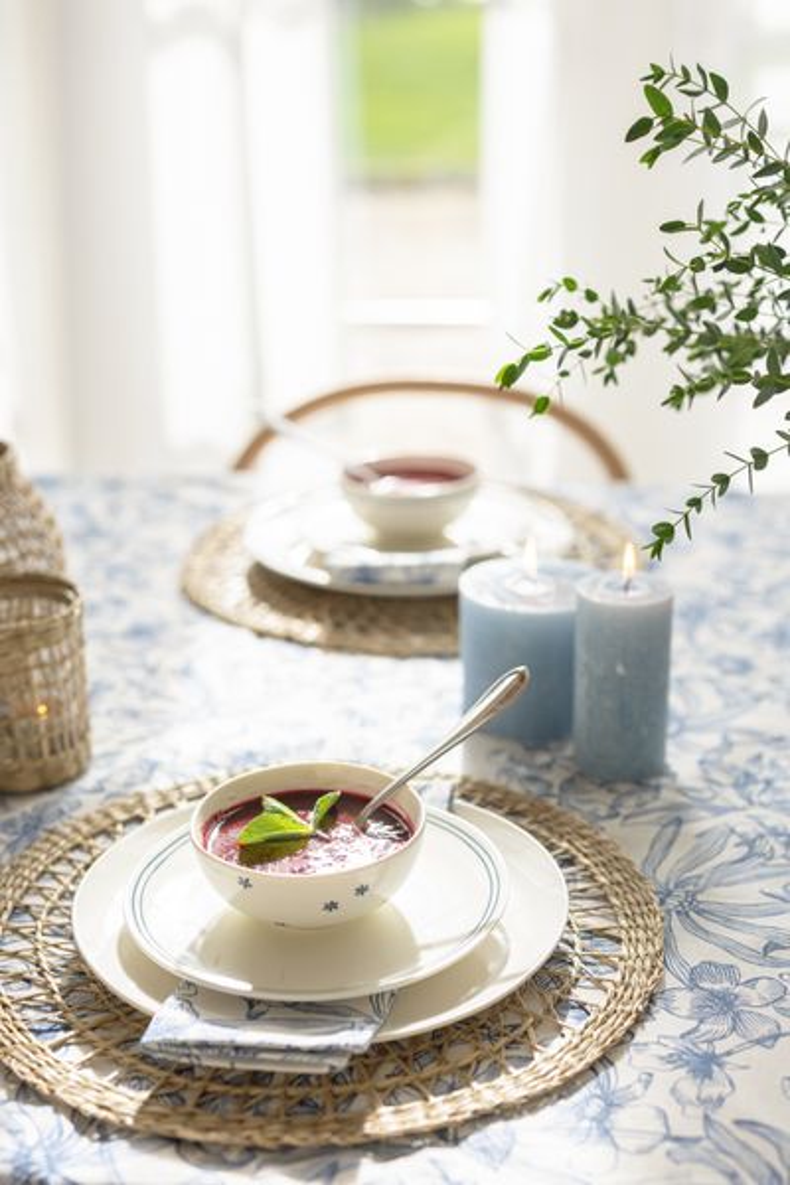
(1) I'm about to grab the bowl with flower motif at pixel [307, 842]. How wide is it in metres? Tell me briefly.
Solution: roughly 0.13 meters
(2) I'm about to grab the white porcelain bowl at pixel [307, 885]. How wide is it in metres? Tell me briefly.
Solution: roughly 0.12 meters
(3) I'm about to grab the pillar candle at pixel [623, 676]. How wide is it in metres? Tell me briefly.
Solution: roughly 0.06 meters
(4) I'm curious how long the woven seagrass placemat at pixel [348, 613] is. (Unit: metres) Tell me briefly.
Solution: It measures roughly 0.34 meters.
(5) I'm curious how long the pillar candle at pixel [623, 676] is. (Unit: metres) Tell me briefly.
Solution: I make the pillar candle at pixel [623, 676] about 0.14 meters.
